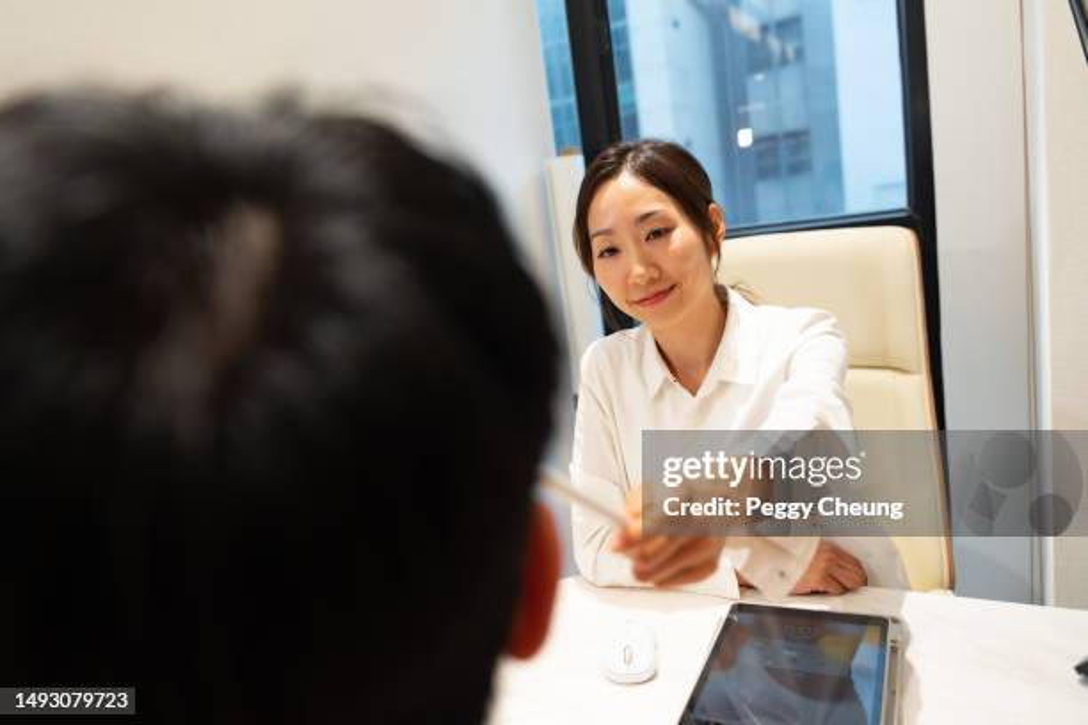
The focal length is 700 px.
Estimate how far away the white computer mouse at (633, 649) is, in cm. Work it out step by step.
Edge pixels: (630, 620), (630, 685)
True size ~ 8.3 cm
Apparent size = 685 - 620 = 65 px
Depth = focal length * true size / apparent size = 700 * 8.3 / 65 = 89.4 cm
